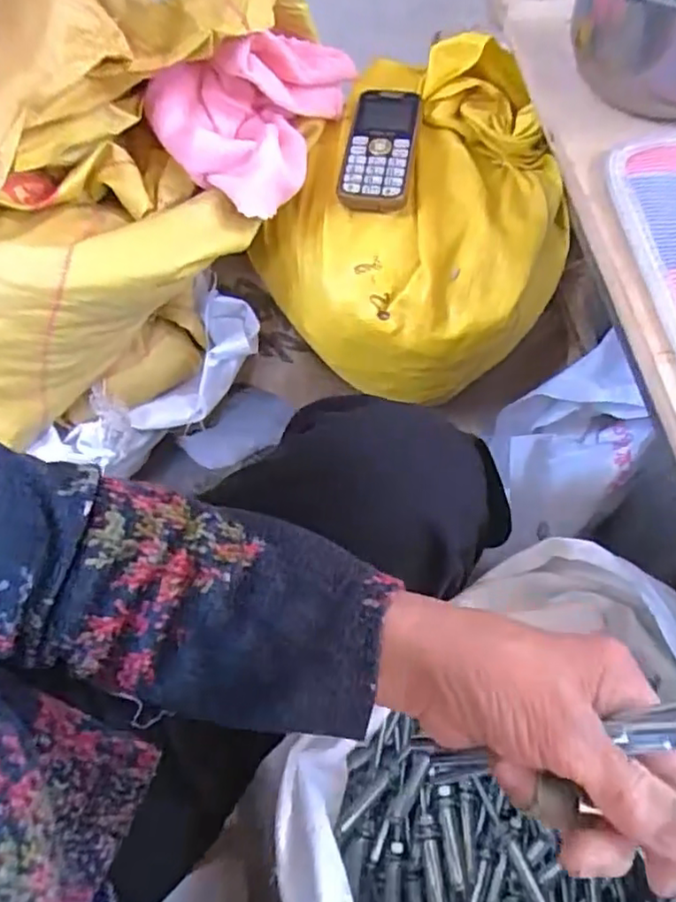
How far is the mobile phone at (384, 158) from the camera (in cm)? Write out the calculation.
Opposite edges: (388, 90), (369, 211)
True size parallel to the image plane ≈ 10.2 cm
Size in pixels = √((388 − 369)² + (211 − 90)²) = 122 px
Focal length ≈ 630 px
Depth = focal length × true size / size in pixels = 630 × 10.2 / 122 = 52.7 cm
